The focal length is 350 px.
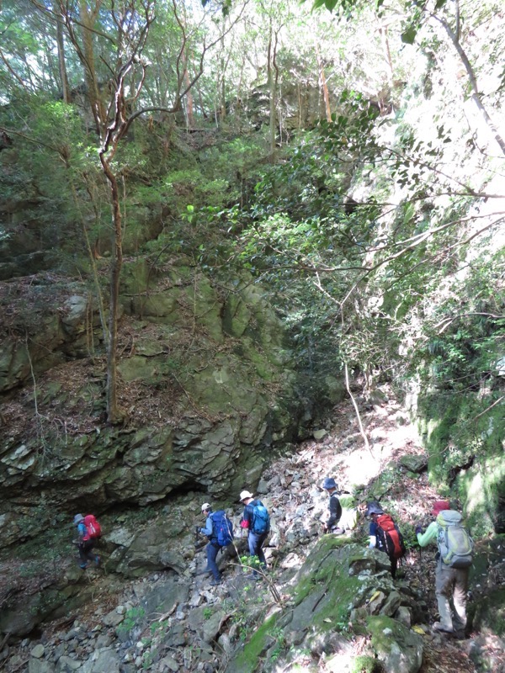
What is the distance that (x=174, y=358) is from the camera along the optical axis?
32.5ft

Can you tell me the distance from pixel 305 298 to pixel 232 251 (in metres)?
6.89

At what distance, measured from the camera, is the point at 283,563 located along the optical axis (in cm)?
621

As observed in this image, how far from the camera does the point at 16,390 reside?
793 centimetres

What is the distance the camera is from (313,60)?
17.8 meters

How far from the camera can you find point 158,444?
27.1ft

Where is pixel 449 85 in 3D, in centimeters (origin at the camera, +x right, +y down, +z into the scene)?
(508, -647, 898)

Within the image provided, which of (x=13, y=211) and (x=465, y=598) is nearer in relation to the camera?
(x=465, y=598)

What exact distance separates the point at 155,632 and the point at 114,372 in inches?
190

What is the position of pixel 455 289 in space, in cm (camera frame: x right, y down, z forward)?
(344, -79, 590)

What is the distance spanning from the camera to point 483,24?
265 inches

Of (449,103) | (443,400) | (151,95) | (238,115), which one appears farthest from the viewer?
(238,115)

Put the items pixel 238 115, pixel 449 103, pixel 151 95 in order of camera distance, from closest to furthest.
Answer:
pixel 449 103 < pixel 151 95 < pixel 238 115

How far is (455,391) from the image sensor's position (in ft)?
19.4

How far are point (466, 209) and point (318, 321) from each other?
157 inches

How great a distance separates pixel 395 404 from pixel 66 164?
10.3 metres

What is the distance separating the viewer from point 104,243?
11.3 meters

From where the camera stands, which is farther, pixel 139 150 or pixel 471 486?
pixel 139 150

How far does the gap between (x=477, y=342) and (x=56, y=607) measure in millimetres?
8768

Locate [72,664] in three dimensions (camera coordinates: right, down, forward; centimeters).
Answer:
(-284, 518, 551)

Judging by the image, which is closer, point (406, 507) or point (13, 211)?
point (406, 507)

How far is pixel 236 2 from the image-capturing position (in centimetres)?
1466

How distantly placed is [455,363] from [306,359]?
5654 millimetres
